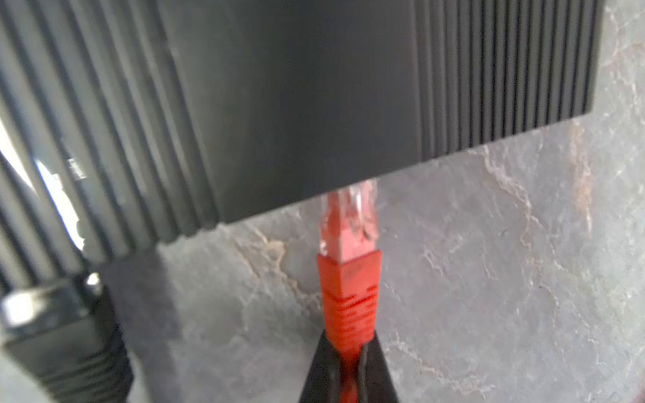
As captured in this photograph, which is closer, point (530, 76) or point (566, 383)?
point (530, 76)

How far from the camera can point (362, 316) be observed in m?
0.08

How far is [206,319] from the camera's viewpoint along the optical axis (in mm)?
88

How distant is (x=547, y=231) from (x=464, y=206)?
50mm

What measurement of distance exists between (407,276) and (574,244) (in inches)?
3.50

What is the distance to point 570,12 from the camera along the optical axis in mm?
60

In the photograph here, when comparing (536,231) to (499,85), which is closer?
(499,85)

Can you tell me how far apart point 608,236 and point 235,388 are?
6.79 inches

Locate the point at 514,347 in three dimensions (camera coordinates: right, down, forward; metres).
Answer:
(0.089, 0.062, 0.145)

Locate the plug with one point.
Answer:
(349, 246)

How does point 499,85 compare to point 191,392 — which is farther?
point 191,392

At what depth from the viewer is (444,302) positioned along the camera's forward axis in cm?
11.8

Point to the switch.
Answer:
(328, 67)

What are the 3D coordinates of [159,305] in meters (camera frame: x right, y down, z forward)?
(-0.039, 0.023, 0.083)

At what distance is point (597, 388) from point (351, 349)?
211 mm

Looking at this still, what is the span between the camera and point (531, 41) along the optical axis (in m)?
0.06

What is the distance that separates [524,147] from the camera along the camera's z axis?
0.11 metres

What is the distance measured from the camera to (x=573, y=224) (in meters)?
0.13

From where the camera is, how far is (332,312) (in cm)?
7.8
